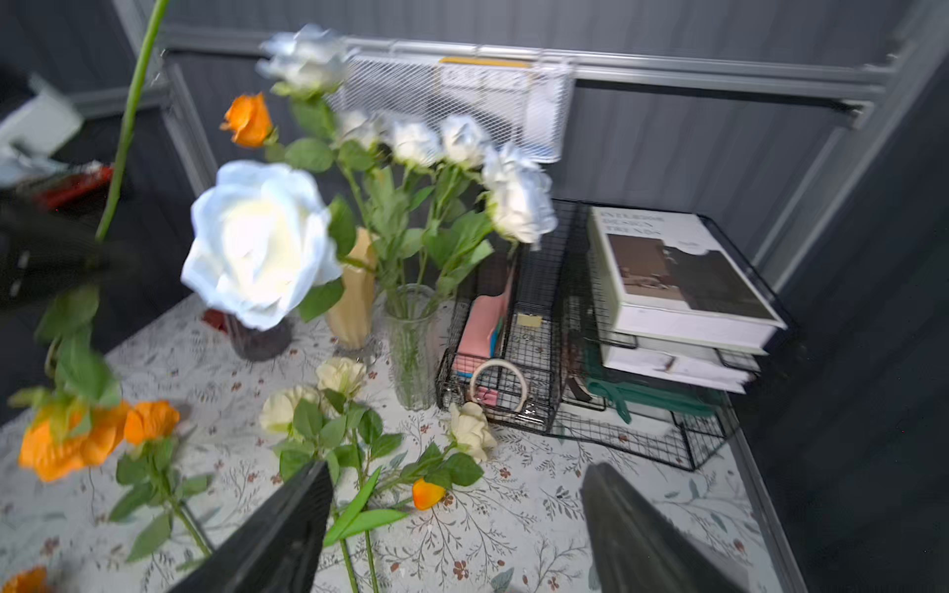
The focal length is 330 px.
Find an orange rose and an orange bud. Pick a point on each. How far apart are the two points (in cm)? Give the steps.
Orange rose: at (153, 418), depth ≈ 50.0 cm
Orange bud: at (426, 492), depth ≈ 44.0 cm
Offset in the image plane ≈ 42.3 cm
Depth offset = 50.0 - 44.0 = 6.0 cm
Straight-line distance = √(offset in the image plane² + depth offset²) = √(42.3² + 6.0²) = 42.7 cm
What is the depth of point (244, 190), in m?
0.170
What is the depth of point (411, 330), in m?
0.459
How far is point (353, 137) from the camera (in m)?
0.409
